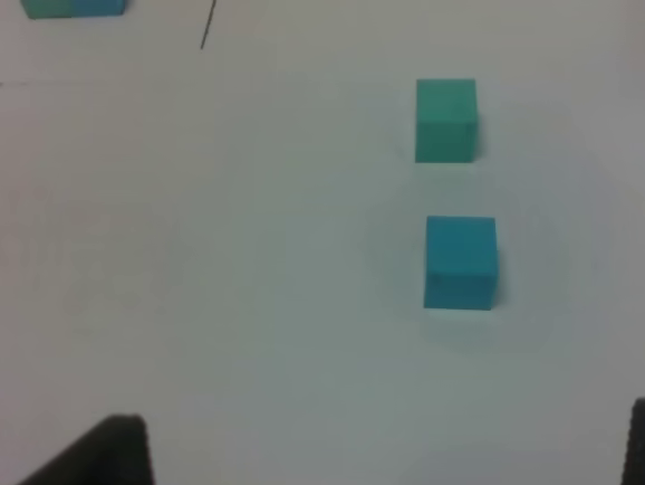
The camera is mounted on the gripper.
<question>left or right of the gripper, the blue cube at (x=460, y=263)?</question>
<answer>Right for the blue cube at (x=460, y=263).</answer>
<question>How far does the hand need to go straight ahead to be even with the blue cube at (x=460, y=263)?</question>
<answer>Around 9.8 inches to go.</answer>
